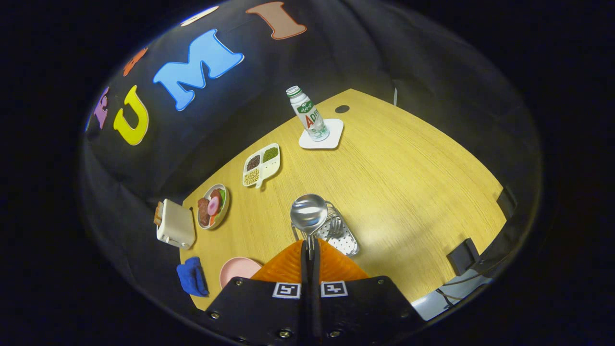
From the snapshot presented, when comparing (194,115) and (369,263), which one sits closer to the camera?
(369,263)

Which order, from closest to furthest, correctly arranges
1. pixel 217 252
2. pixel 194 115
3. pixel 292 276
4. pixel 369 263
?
pixel 292 276 → pixel 369 263 → pixel 217 252 → pixel 194 115

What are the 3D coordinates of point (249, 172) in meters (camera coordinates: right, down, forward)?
(-0.218, -0.028, 0.522)

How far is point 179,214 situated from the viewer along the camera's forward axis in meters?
0.483

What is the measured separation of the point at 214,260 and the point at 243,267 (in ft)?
0.546

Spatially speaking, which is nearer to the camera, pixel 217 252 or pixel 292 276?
pixel 292 276

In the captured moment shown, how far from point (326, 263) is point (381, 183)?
26.0cm

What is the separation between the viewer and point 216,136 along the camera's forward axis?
22.79 inches

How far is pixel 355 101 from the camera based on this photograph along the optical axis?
54.6 centimetres

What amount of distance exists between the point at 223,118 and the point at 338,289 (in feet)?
2.297

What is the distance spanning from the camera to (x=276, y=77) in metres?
0.481

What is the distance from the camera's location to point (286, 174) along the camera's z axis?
17.88 inches

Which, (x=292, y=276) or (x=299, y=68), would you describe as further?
(x=299, y=68)

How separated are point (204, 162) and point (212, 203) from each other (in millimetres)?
298

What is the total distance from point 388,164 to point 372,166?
0.038 metres

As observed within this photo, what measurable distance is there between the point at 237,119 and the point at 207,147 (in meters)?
0.210

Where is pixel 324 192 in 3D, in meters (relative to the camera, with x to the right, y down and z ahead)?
(0.030, 0.036, 0.361)

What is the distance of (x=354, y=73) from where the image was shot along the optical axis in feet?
1.775

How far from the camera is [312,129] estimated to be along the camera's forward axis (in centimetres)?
42.5

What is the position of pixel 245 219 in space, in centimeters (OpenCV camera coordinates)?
(-19.4, 13.5, 42.0)

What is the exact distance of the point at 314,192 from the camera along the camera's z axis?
373 mm

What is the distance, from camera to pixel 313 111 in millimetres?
388

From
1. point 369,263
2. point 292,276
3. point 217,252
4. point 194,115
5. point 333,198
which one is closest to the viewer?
point 292,276
